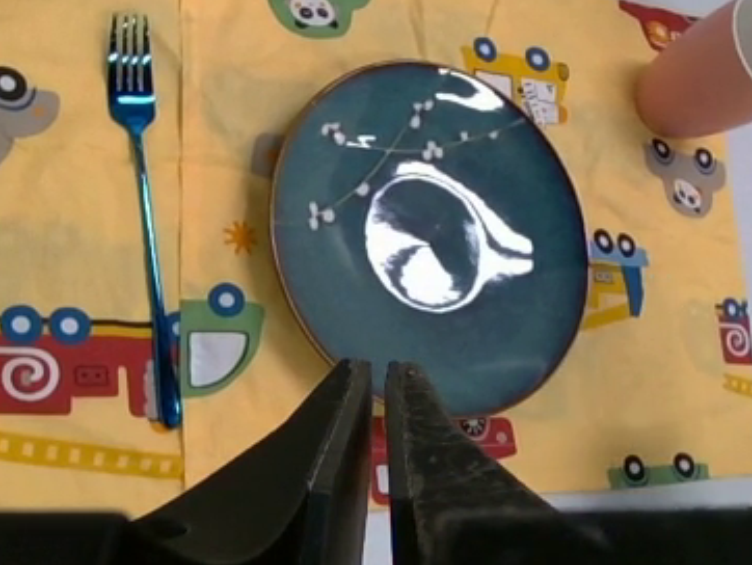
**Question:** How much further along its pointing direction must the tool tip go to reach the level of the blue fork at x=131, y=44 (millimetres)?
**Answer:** 287 millimetres

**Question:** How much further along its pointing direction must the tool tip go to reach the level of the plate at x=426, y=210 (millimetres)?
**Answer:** 264 millimetres

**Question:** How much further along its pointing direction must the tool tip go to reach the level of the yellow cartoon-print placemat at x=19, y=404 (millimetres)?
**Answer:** 111 millimetres

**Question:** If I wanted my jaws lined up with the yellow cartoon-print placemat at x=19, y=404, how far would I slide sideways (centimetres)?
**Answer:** left: 17.2 centimetres

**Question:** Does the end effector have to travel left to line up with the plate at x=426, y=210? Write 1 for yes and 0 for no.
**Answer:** 0

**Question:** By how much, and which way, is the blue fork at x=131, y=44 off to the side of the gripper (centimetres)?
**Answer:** left: 13.8 centimetres

